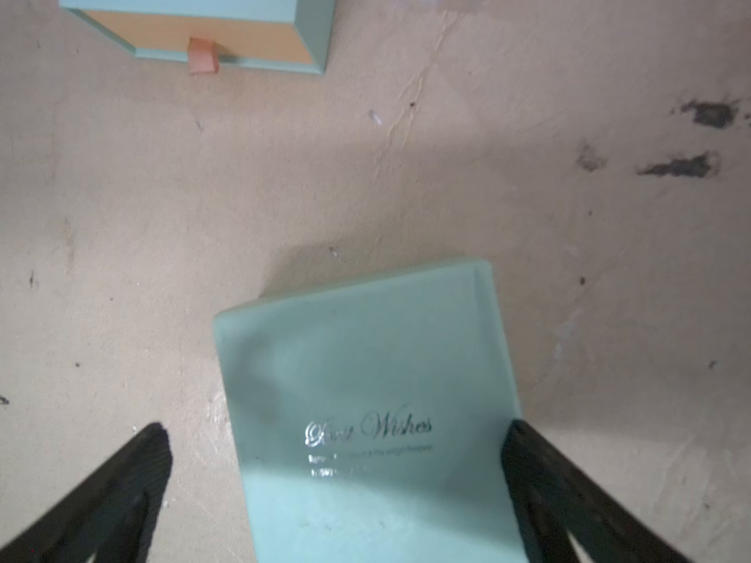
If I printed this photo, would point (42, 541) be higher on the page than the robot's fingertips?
No.
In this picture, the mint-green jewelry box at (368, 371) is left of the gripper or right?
Right.
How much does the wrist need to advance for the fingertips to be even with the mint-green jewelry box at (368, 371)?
1.9 cm.
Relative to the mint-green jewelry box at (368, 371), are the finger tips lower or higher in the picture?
Lower.
